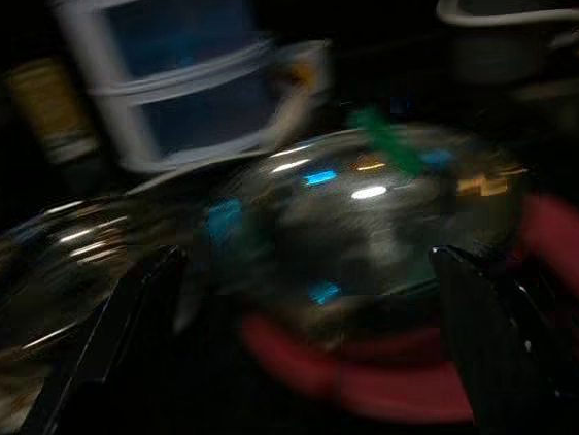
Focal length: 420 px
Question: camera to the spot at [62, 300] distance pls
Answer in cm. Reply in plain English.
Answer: Looking through the camera, the spot at [62, 300] is about 30.5 cm away.

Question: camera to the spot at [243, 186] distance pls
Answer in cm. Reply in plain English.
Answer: Looking through the camera, the spot at [243, 186] is about 27.3 cm away.

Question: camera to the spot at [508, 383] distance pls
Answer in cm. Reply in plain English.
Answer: Looking through the camera, the spot at [508, 383] is about 7.4 cm away.

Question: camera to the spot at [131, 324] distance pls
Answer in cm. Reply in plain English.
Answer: Looking through the camera, the spot at [131, 324] is about 7.3 cm away.

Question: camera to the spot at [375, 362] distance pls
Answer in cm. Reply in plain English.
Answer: Looking through the camera, the spot at [375, 362] is about 20.5 cm away.

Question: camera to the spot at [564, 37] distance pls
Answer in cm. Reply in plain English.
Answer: Looking through the camera, the spot at [564, 37] is about 52.3 cm away.

